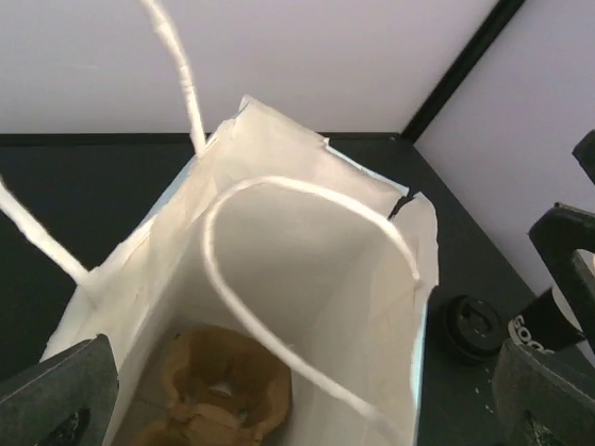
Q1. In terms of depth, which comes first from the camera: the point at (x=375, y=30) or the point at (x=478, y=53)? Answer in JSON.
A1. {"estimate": "point at (x=375, y=30)"}

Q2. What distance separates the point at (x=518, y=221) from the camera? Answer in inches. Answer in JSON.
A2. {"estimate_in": 29.8}

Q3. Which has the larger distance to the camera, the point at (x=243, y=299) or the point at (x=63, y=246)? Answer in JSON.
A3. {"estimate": "point at (x=63, y=246)"}

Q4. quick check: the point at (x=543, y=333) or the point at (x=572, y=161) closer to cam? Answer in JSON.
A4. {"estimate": "point at (x=543, y=333)"}

